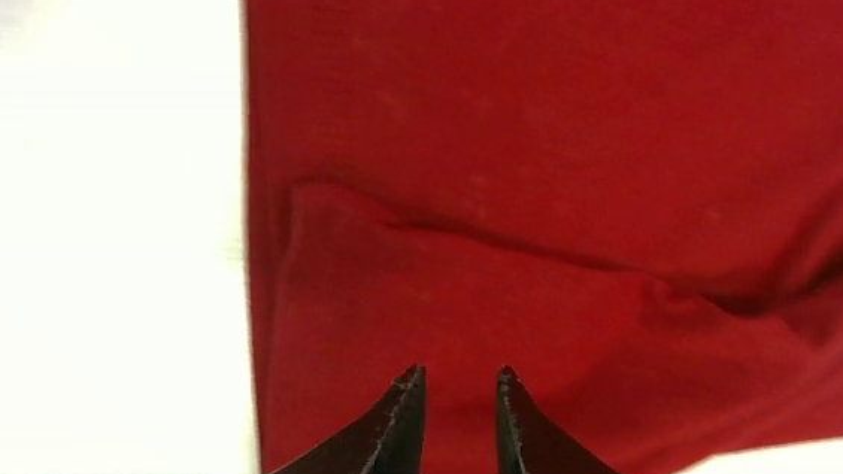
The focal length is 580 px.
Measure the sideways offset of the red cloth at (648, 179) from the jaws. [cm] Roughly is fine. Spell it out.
seven centimetres right

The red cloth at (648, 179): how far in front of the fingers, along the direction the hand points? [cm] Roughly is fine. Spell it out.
nine centimetres

